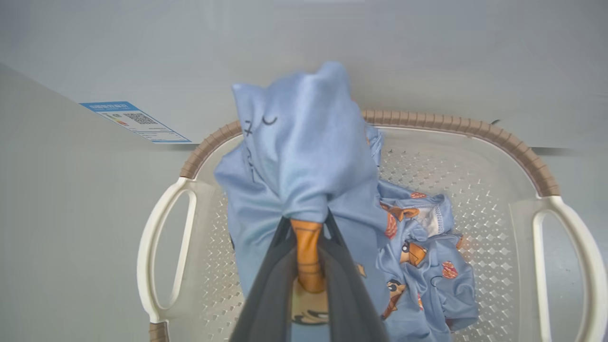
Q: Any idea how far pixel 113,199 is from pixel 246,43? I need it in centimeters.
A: It's about 33.8 cm.
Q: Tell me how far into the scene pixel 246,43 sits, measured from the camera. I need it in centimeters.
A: Depth: 15.6 cm.
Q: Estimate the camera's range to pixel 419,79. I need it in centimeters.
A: The depth is 17.1 cm.
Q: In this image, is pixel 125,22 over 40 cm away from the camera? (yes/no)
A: no
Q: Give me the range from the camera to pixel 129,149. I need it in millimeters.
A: Somewhere near 367 mm.
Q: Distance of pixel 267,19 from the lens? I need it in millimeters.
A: I'd estimate 135 mm.
